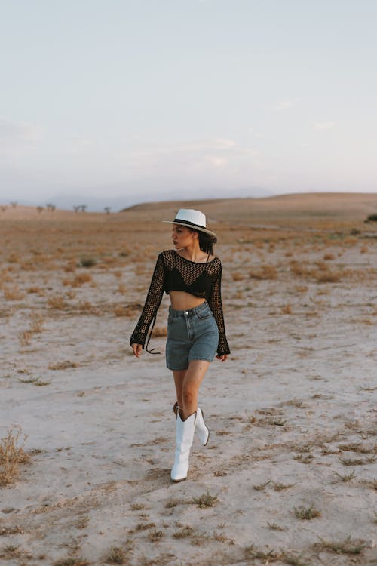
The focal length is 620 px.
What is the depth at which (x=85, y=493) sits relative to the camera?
4.53m

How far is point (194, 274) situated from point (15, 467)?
2.05 m

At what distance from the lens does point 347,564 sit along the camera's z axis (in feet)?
11.2

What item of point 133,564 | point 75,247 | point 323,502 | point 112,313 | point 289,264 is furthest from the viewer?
point 75,247

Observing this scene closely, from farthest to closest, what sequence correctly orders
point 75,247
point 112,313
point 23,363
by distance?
point 75,247 → point 112,313 → point 23,363

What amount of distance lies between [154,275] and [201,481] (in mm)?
1540

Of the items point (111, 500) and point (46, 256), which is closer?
point (111, 500)

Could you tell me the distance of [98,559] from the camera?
3.56m

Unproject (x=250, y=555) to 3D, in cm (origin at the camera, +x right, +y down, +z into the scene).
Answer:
(35, 154, 353)

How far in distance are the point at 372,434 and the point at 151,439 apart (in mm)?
1951

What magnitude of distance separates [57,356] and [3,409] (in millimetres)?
2874

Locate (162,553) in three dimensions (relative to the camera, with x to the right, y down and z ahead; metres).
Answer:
(-0.15, 1.55, 3.58)

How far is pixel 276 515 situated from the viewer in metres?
3.99

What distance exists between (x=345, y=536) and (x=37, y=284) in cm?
1664

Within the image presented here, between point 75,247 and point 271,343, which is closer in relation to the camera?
point 271,343

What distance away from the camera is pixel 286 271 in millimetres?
21156

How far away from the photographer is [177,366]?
4.59 m

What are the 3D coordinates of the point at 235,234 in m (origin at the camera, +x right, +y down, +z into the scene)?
(4.13, -4.27, 54.72)

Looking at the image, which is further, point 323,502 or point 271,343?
point 271,343

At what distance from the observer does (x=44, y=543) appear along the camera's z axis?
379 cm

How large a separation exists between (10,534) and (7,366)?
5.36m

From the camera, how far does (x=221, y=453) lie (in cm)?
512

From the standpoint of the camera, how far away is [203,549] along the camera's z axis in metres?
3.59
